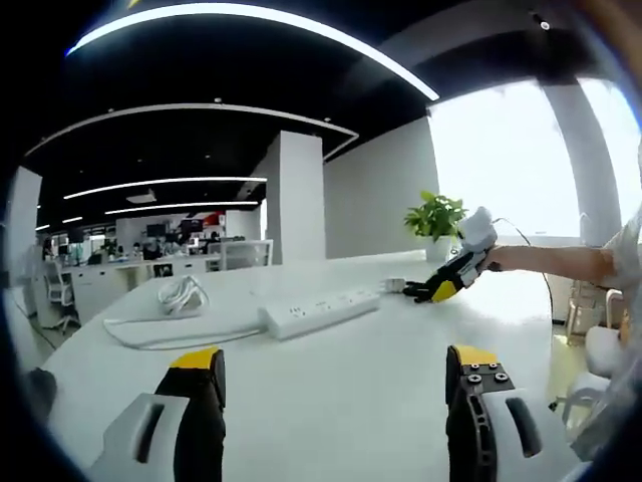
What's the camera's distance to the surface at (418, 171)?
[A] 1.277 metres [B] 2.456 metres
[B]
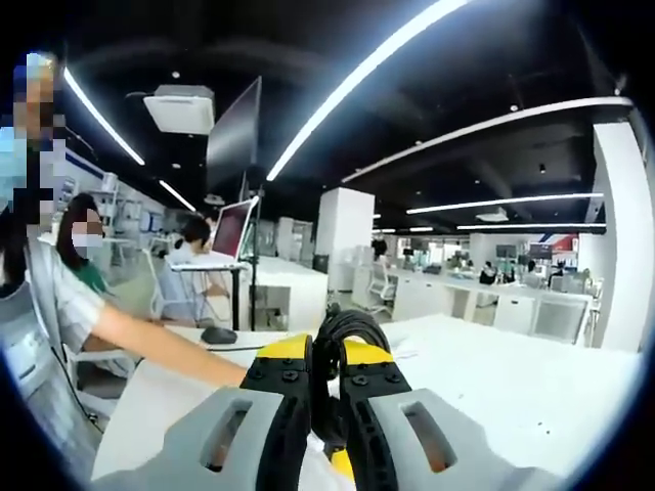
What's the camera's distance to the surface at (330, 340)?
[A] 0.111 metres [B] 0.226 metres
[A]
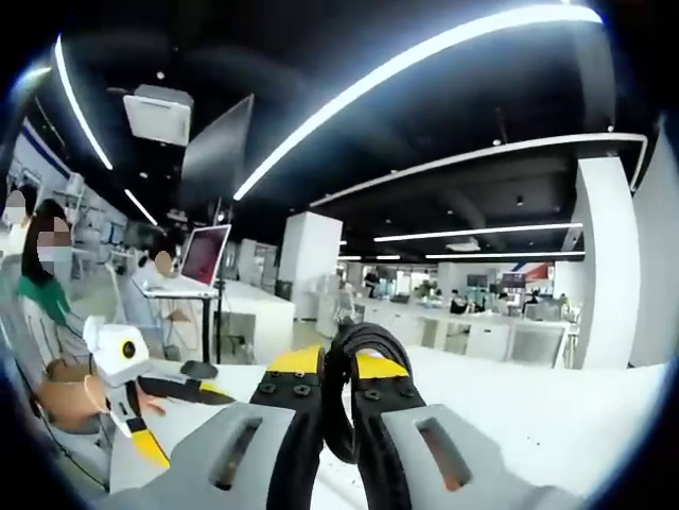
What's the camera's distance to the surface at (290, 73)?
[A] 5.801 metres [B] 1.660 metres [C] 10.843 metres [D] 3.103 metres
[B]
